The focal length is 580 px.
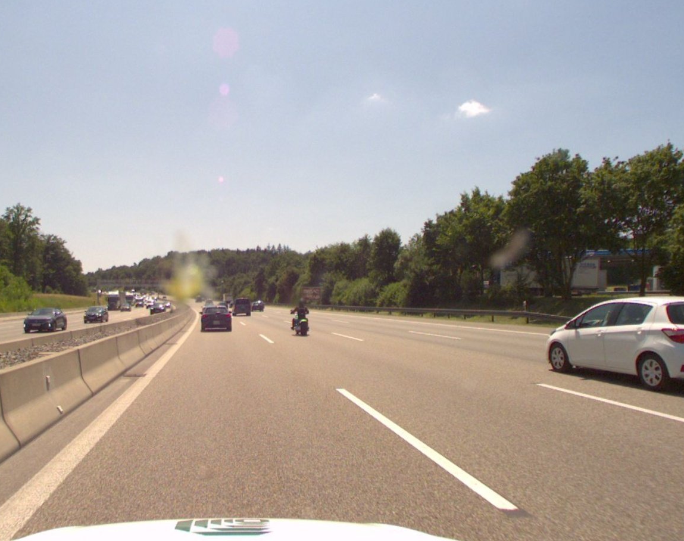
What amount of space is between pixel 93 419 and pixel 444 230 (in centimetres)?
5594

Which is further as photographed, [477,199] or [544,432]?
[477,199]

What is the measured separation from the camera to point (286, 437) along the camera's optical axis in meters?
6.41

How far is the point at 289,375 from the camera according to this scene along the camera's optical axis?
1201 cm

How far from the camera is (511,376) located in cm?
1197

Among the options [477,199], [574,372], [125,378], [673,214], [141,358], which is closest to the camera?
[125,378]

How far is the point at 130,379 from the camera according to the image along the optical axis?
11.0 metres

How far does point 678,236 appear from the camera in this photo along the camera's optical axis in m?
35.8

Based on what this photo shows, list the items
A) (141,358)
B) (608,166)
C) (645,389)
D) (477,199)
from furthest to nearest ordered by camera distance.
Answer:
(477,199) → (608,166) → (141,358) → (645,389)

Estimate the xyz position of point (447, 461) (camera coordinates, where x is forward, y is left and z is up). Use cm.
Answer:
(562, -90, -176)

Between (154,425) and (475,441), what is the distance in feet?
12.1

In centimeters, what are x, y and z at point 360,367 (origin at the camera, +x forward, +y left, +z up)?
(1338, -27, -219)

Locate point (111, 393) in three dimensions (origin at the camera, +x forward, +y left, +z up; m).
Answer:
(9.20, 3.96, -2.08)

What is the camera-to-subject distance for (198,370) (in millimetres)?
12605

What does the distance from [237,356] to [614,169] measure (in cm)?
3620

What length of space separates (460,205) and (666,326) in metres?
52.5

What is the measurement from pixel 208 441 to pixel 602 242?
4806 cm

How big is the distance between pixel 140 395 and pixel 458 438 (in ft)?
16.9

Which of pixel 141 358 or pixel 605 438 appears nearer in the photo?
pixel 605 438

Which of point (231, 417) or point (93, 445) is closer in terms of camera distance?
point (93, 445)

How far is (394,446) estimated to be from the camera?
6169 mm

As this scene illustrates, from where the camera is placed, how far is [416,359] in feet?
49.6

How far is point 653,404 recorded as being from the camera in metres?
8.99
